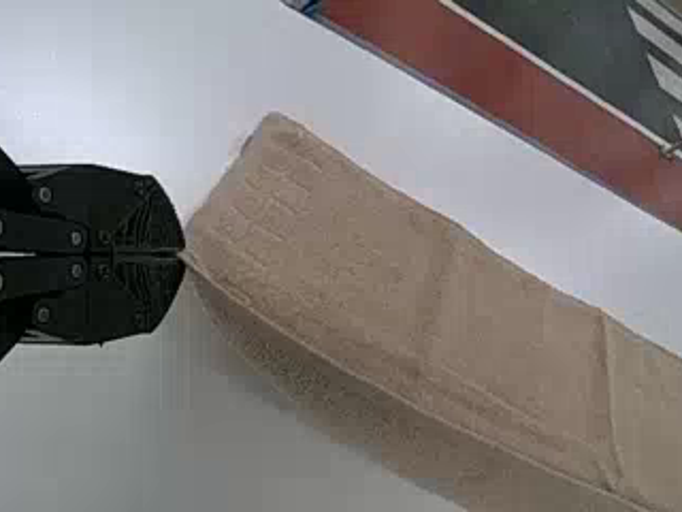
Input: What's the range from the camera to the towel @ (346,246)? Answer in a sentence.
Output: The towel @ (346,246) is at a depth of 39.3 centimetres.
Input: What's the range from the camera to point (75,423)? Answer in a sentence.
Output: Point (75,423) is at a depth of 24.9 centimetres.
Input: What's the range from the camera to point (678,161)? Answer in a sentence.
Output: Point (678,161) is at a depth of 317.6 centimetres.
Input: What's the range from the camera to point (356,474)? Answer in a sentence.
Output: Point (356,474) is at a depth of 30.3 centimetres.
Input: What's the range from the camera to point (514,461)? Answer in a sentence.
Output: Point (514,461) is at a depth of 35.4 centimetres.
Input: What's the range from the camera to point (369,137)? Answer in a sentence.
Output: Point (369,137) is at a depth of 47.7 centimetres.
